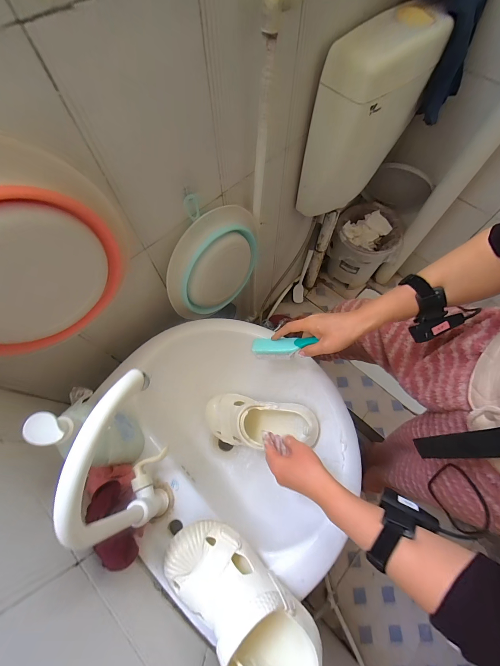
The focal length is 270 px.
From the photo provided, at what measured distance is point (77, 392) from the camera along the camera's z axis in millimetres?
411

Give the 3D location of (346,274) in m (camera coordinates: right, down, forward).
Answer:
(0.423, -0.256, 1.191)

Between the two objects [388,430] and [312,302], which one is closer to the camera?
[388,430]

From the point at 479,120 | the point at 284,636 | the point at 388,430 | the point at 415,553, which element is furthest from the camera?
the point at 388,430

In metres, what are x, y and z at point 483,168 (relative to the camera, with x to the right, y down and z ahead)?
(0.695, -0.491, 0.809)

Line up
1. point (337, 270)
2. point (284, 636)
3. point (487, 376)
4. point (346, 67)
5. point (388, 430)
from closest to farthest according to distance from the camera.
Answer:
1. point (487, 376)
2. point (284, 636)
3. point (346, 67)
4. point (388, 430)
5. point (337, 270)

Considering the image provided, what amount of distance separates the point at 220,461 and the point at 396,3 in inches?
38.94

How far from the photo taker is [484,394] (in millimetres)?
351

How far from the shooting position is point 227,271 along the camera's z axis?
0.663 metres

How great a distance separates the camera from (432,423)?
51.7cm

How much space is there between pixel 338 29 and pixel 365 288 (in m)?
0.954

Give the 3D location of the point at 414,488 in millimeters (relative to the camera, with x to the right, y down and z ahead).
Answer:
(373, 354, 618)

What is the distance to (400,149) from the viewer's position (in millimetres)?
817

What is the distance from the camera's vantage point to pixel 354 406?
1.096 meters

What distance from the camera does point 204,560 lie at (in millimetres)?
391

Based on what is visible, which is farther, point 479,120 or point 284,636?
point 479,120

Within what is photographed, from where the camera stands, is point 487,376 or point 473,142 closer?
point 487,376

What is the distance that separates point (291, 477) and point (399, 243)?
3.226 ft

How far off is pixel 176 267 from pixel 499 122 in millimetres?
925

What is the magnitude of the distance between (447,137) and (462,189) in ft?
0.671

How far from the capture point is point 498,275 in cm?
35.7

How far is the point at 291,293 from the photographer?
128.2cm

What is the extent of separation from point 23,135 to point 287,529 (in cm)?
68.1
